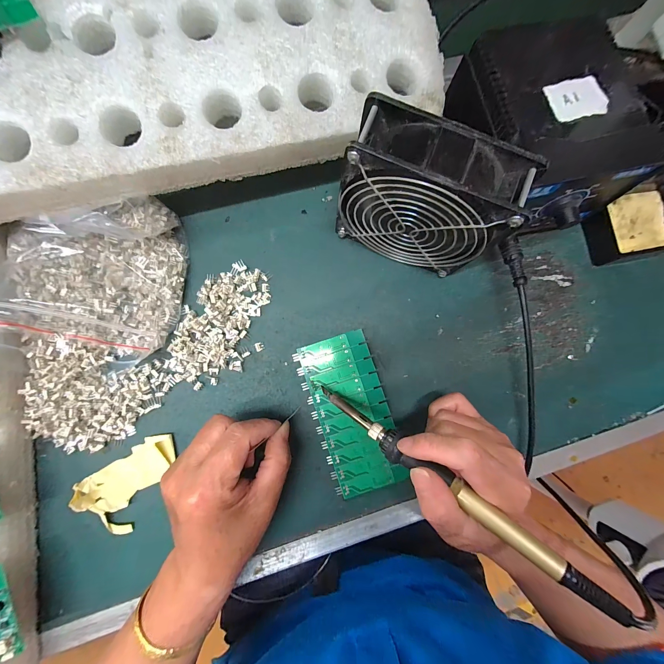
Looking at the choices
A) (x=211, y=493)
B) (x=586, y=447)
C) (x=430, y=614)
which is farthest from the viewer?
(x=586, y=447)

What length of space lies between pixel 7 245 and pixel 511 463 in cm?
42.4

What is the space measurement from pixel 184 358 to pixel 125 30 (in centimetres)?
24.0

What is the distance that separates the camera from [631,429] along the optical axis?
0.890 ft

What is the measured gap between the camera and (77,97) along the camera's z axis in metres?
0.193

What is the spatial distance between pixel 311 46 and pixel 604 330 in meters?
0.359

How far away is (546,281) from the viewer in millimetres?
288

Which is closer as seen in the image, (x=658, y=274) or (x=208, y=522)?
(x=208, y=522)

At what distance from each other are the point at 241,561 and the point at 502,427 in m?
0.246

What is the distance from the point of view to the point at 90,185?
201mm

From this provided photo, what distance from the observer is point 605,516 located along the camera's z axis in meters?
0.533

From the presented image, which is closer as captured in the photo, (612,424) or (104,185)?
(104,185)

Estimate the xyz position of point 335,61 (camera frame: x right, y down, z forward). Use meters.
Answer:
(0.002, -0.199, 0.211)

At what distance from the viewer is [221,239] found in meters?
0.277

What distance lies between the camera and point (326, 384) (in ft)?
0.865

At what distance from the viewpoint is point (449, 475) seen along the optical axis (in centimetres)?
18.9

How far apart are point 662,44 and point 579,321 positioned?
0.265 meters

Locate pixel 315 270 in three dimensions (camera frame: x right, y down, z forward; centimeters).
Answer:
(-1.6, -6.0, 28.0)

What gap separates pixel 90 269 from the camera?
257mm

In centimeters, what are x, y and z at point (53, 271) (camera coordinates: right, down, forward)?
(-24.4, -5.3, 25.2)

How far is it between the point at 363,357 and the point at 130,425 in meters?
0.217

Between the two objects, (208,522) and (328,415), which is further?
(328,415)

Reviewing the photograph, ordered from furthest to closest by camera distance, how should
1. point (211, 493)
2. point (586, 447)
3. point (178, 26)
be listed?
1. point (586, 447)
2. point (178, 26)
3. point (211, 493)
